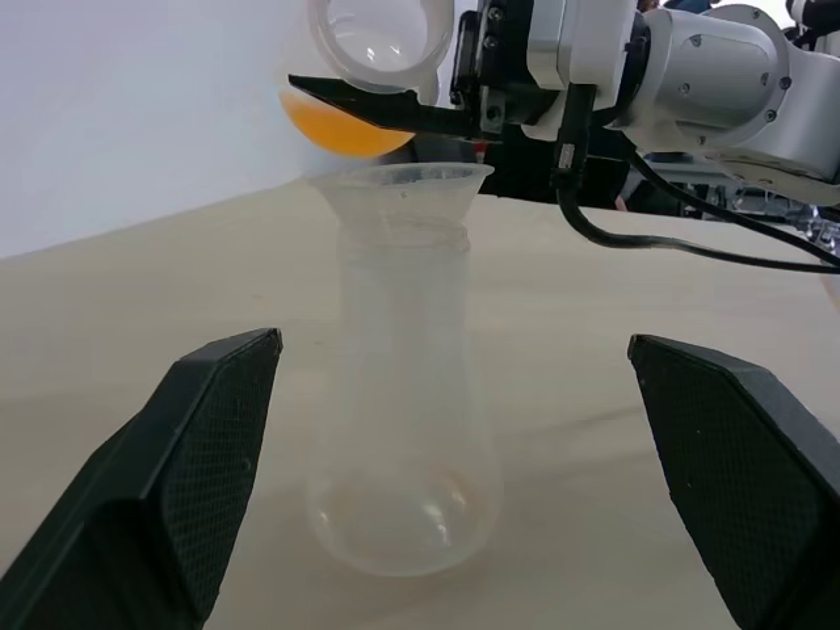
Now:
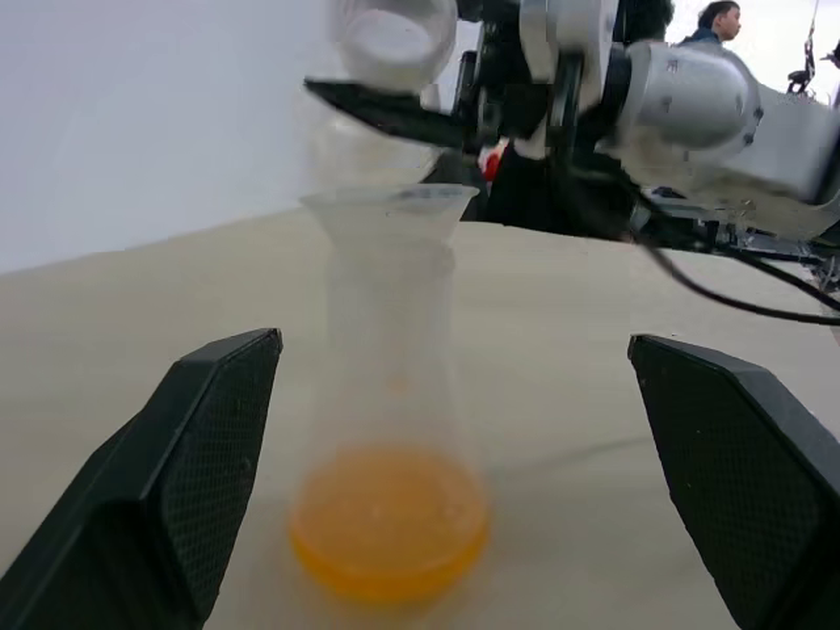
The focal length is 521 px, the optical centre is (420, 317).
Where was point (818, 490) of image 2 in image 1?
on the gripper
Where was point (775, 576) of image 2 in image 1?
on the gripper
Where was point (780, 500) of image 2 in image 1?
on the gripper
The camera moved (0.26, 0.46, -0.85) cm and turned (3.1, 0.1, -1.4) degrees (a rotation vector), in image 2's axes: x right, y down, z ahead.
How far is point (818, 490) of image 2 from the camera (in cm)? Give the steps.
Match in image 1: it moves with the camera, so can't triangulate
Estimated depth ~ 5.8 cm
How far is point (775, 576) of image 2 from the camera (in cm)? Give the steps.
Match in image 1: it moves with the camera, so can't triangulate
Estimated depth ~ 6.2 cm
